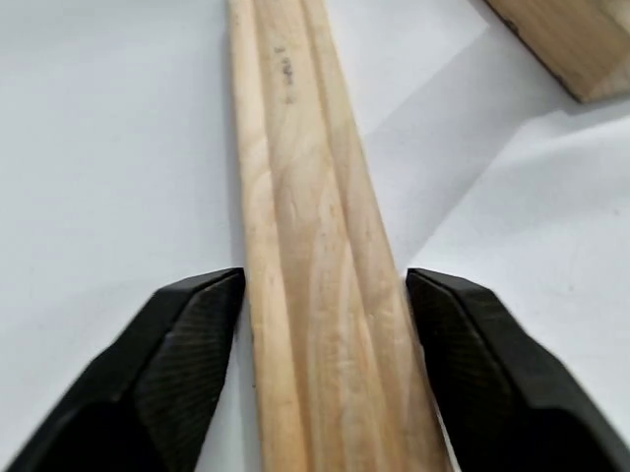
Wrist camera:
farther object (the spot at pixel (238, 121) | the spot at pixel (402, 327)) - The spot at pixel (238, 121)
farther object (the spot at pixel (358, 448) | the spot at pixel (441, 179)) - The spot at pixel (441, 179)
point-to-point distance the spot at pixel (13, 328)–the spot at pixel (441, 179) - 0.14m
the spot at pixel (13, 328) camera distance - 0.09m
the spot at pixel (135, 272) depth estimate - 0.09m
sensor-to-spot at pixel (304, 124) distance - 0.09m
